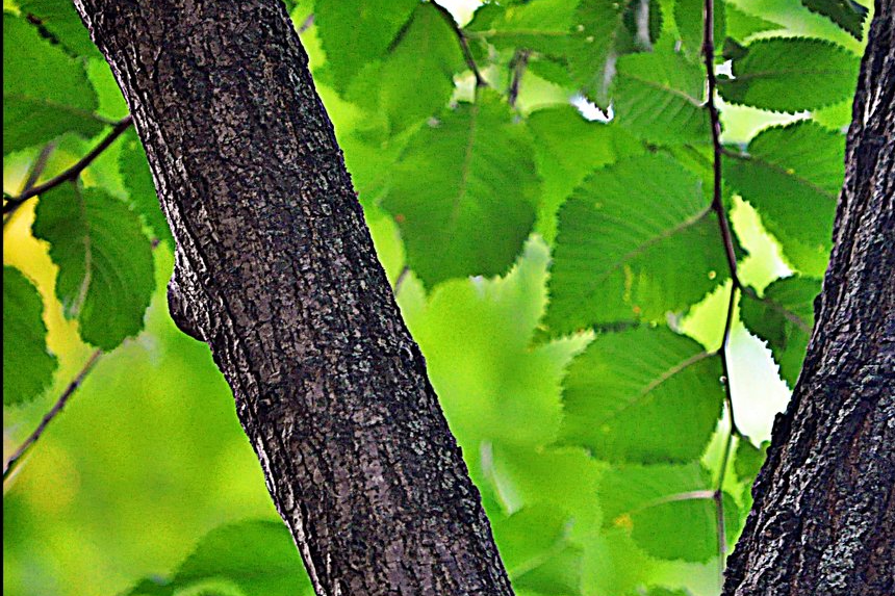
Operator: From the camera, how far is the knot on bark at (x=186, y=301), in cm? Use a full sentence.
Robot: In this image, the depth of the knot on bark at (x=186, y=301) is roughly 74.9 centimeters.
Operator: Which has more distance from the camera: the surface at (x=484, y=131) or the surface at (x=389, y=482)? Use a full sentence.
Robot: Between the surface at (x=389, y=482) and the surface at (x=484, y=131), the object deeper in the scene is the surface at (x=484, y=131).
Operator: What distance is the surface at (x=26, y=36) from the camera at, in cm? Use a full sentence.
Robot: From the viewpoint of this photo, the surface at (x=26, y=36) is 100.0 centimeters away.
